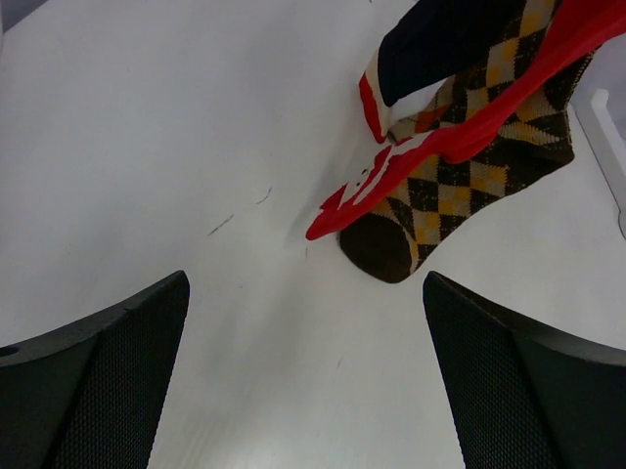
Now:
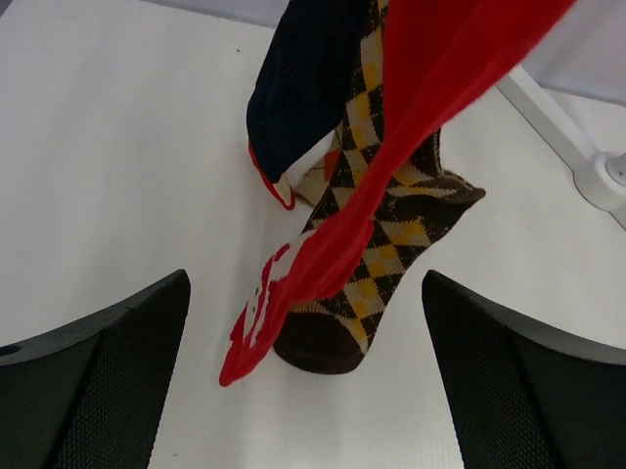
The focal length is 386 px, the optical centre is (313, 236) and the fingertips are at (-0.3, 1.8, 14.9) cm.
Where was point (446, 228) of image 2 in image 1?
[524, 184]
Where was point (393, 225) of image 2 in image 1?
[481, 167]
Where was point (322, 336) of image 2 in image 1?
[390, 239]
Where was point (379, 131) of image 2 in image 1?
[518, 70]
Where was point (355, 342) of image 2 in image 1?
[410, 258]
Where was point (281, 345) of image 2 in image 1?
[346, 238]
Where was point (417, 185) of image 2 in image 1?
[532, 122]
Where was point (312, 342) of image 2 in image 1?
[377, 243]
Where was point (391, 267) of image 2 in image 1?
[459, 208]
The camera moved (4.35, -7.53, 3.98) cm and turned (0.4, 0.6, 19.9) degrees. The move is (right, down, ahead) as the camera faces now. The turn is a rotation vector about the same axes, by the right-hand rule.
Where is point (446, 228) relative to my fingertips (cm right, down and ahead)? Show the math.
In image 1: (524, 184)
Lens distortion: small
Corrected for the turn = (524, 184) rotated by (-0.4, -0.6, -19.9) degrees = (489, 119)
Parallax in y = 119 - 228 = -109 px
Pixels from centre = 119 - 236 = -117 px
Depth = (focal length × move down - pixels from centre × move ahead) / parallax = (386 × (-7.53) - (-117) × 3.98) / (-109) = (-2906.58 - (-465.66)) / (-109) = -2440.92 / (-109) = 22.4 cm
Right of the camera = (x - centre x) × depth / focal length = (446 - 313) × 22.4 / 386 = 7.7 cm
Down from the camera = (y - centre y) × depth / focal length = (228 - 236) × 22.4 / 386 = -0.5 cm
From the fingertips = (right, down, depth) - fingertips = (7.7, -0.5, 22.4) - (-0.3, 1.8, 14.9) = (8.0, -2.3, 7.5) cm
If I closed now, would that point be between the fingertips? no
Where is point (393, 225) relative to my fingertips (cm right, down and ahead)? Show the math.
In image 1: (481, 167)
Lens distortion: small
Corrected for the turn = (481, 167) rotated by (-0.4, -0.6, -19.9) degrees = (443, 118)
Parallax in y = 118 - 225 = -107 px
Pixels from centre = 118 - 236 = -118 px
Depth = (focal length × move down - pixels from centre × move ahead) / parallax = (386 × (-7.53) - (-118) × 3.98) / (-107) = (-2906.58 - (-469.64)) / (-107) = -2436.94 / (-107) = 22.8 cm
Right of the camera = (x - centre x) × depth / focal length = (393 - 313) × 22.8 / 386 = 4.7 cm
Down from the camera = (y - centre y) × depth / focal length = (225 - 236) × 22.8 / 386 = -0.6 cm
From the fingertips = (right, down, depth) - fingertips = (4.7, -0.6, 22.8) - (-0.3, 1.8, 14.9) = (5.0, -2.4, 7.9) cm
If I closed now, would that point be between the fingertips? no
